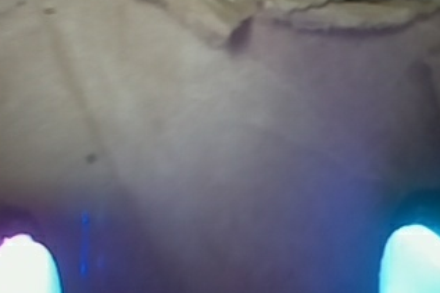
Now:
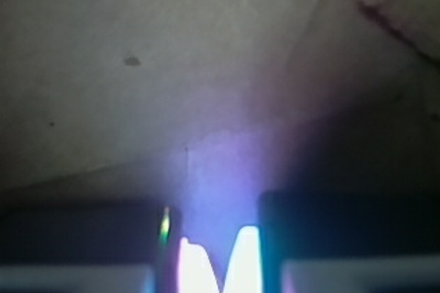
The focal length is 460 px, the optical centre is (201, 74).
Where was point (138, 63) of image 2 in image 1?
out of view
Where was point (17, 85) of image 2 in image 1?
out of view
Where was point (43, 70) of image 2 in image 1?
out of view
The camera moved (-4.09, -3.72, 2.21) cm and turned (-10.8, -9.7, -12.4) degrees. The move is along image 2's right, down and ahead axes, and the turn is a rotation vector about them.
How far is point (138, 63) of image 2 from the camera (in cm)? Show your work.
Match in image 1: out of view, so can't triangulate
Depth ≈ 6.4 cm
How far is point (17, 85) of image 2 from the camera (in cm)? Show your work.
Match in image 1: out of view, so can't triangulate
Depth ≈ 6.6 cm
